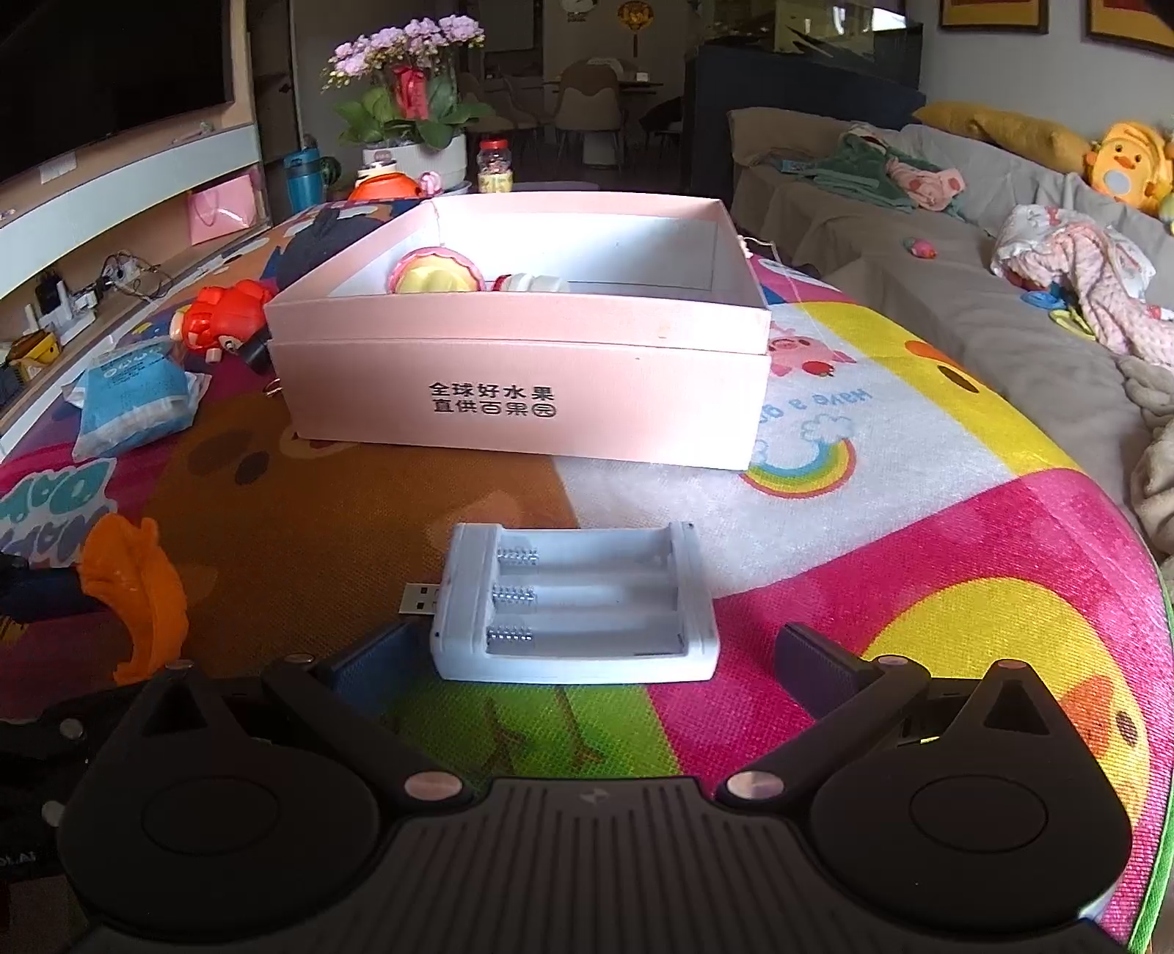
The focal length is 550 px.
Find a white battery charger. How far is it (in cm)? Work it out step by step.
Location: (552, 607)
Endpoints: (437, 604), (711, 602)
Size in pixels = √((711 − 437)² + (604 − 602)²) = 274 px
True size ≈ 7.3 cm
Distance from the camera = focal length × true size / size in pixels = 550 × 7.3 / 274 = 14.7 cm
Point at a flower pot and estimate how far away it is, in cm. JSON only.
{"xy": [413, 160], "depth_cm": 98.3}
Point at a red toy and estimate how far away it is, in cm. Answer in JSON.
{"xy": [221, 319], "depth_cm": 26.3}
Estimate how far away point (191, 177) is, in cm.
141.9
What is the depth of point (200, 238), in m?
1.732
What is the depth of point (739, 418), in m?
0.190
